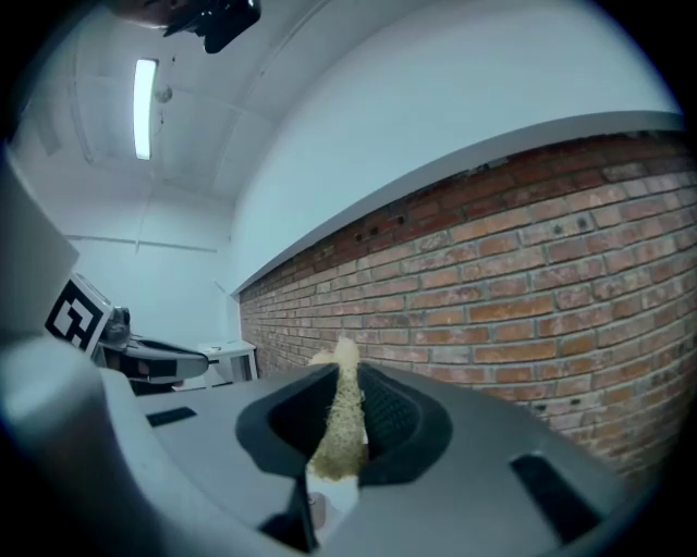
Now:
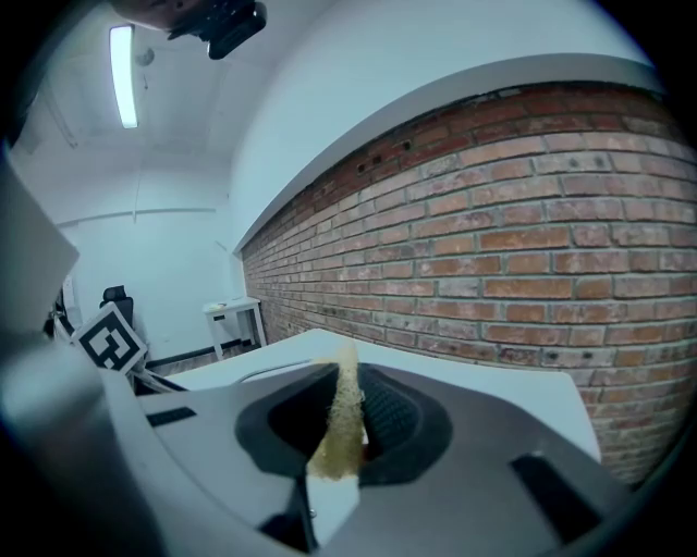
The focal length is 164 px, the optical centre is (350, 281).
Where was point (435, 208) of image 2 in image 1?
[427, 282]
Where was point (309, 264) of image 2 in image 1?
[308, 321]
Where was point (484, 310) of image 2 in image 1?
[474, 374]
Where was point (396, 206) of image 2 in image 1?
[392, 277]
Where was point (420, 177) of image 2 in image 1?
[414, 252]
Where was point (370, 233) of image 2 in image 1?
[368, 300]
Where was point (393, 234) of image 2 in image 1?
[389, 303]
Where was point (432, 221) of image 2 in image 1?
[425, 294]
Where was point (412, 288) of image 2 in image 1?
[407, 355]
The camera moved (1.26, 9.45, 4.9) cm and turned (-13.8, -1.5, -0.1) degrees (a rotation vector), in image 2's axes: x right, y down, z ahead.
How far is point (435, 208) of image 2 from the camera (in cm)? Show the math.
Match in image 1: (427, 282)
Lens distortion: too large to triangulate
Estimated depth ≈ 41.1 cm
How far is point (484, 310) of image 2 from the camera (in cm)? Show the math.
Match in image 1: (474, 374)
Lens distortion: too large to triangulate
Estimated depth ≈ 35.3 cm
